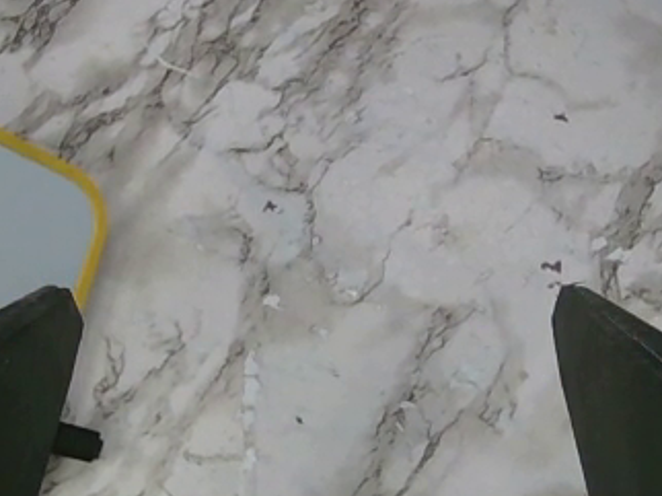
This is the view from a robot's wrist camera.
depth from camera for the surface at (x=455, y=416)
I need it in cm. 36.0 cm.
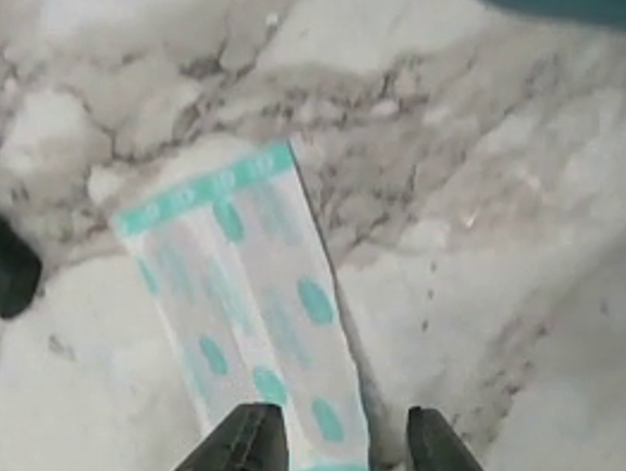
depth from camera for the surface at (x=361, y=17)
I need it in cm. 20.4 cm.
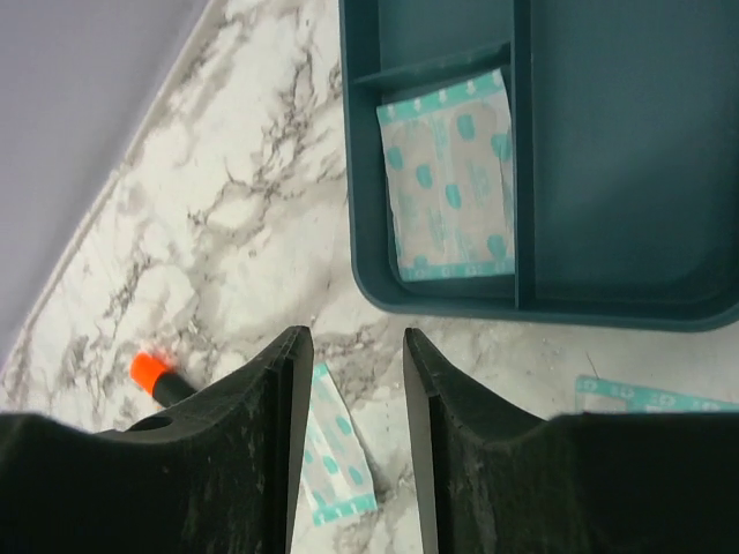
depth from camera for the surface at (x=25, y=164)
I need it in cm. 34.5 cm.
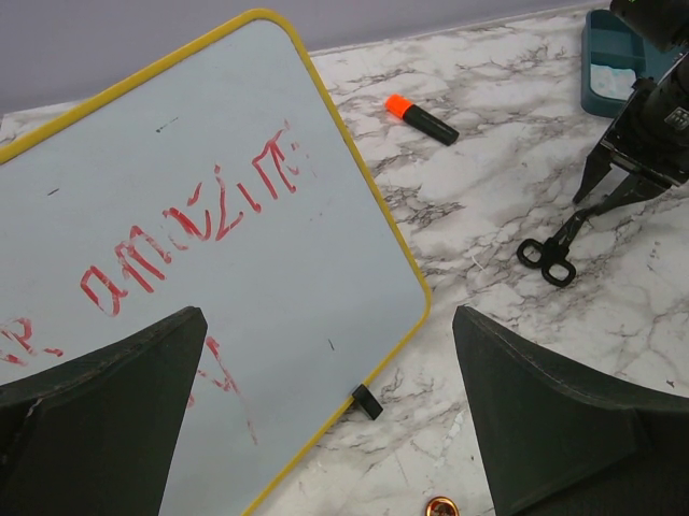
depth from camera for the surface at (x=95, y=276)
I need it in cm. 23.2 cm.
